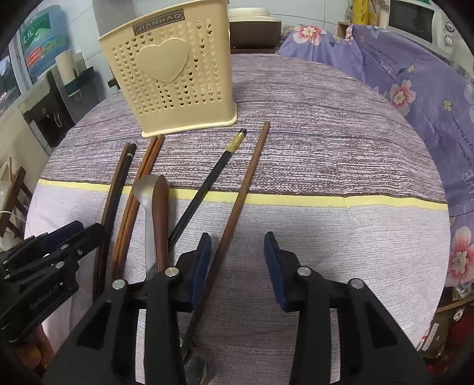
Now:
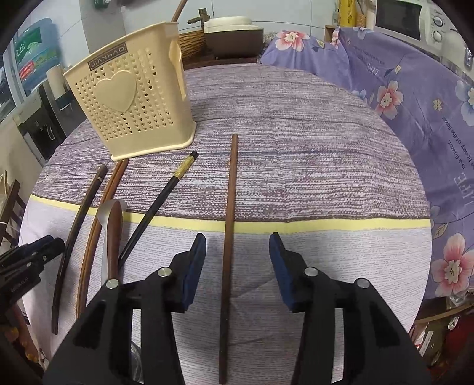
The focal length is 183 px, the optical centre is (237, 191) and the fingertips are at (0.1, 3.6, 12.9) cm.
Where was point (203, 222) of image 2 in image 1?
[267, 196]
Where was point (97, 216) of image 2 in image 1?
[133, 195]
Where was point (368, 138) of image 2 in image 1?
[394, 130]
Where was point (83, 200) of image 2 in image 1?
[111, 178]
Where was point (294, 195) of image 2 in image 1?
[346, 173]
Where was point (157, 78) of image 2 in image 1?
[214, 49]
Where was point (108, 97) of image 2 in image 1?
[152, 65]
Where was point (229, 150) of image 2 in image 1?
[277, 130]
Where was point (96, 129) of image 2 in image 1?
[129, 102]
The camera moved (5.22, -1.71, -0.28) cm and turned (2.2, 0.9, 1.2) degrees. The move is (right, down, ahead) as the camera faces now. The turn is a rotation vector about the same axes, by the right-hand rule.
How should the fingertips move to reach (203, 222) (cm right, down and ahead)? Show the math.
In image 1: (267, 196)
Lens distortion: small
Corrected for the turn = (267, 196) rotated by (-2.2, -0.9, -1.2) degrees = (264, 202)
Disparity in x = 264 − 203 = 61 px
Pixels from centre = 264 − 237 = 27 px
Depth = (focal length × move right − pixels from centre × move ahead) ÷ disparity = (183 × 5.22 − 27 × (-0.28)) ÷ 61 = (955.26 − (-7.56)) ÷ 61 = 962.82 ÷ 61 = 15.8 cm
Right of the camera = (x − centre x) × depth ÷ focal length = (203 − 237) × 15.8 ÷ 183 = -2.9 cm
Down from the camera = (y − centre y) × depth ÷ focal length = (222 − 191) × 15.8 ÷ 183 = 2.7 cm
From the fingertips = (right, down, depth) − fingertips = (-2.9, 2.7, 15.8) − (0.1, 3.6, 12.9) = (-3.0, -0.9, 2.9) cm
Would the fingertips close on that exact spot? no
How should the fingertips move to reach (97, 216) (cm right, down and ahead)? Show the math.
In image 1: (133, 195)
Lens distortion: too large to triangulate
Depth by eye ≈ 15.3 cm
Right of the camera ≈ -15.2 cm
Down from the camera ≈ 2.8 cm
From the fingertips = (right, down, depth) − fingertips = (-15.2, 2.8, 15.3) − (0.1, 3.6, 12.9) = (-15.3, -0.8, 2.4) cm
Would the fingertips close on that exact spot? no
